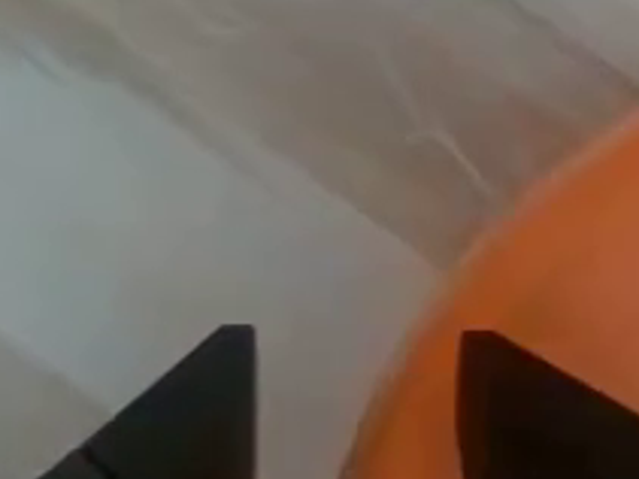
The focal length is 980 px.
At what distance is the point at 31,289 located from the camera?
5.40 inches

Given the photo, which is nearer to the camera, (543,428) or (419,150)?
(543,428)

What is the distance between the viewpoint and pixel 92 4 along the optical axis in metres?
0.132

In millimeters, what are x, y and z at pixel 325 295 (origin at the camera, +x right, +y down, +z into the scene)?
(1, 8, 136)

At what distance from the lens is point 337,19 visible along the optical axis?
0.430 feet

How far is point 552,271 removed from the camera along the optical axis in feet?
0.422

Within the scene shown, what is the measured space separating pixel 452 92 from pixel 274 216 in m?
0.029

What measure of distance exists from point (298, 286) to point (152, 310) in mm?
21

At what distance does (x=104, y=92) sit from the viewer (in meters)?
0.133

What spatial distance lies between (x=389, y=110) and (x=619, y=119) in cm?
3.0

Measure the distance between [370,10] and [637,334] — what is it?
5.5 cm

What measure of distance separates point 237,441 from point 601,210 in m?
0.063

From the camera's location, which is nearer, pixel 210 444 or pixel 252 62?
pixel 210 444

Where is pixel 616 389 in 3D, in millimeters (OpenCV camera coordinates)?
(38, 19, 131)

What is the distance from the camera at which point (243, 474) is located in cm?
9.2

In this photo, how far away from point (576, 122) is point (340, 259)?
3.6cm

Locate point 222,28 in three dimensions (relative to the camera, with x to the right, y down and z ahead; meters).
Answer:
(-0.013, -0.029, 0.132)

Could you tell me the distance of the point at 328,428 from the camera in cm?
13.8

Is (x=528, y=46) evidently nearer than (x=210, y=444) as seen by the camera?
No

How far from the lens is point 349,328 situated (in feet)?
0.447

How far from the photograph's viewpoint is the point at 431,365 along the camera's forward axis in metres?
0.126
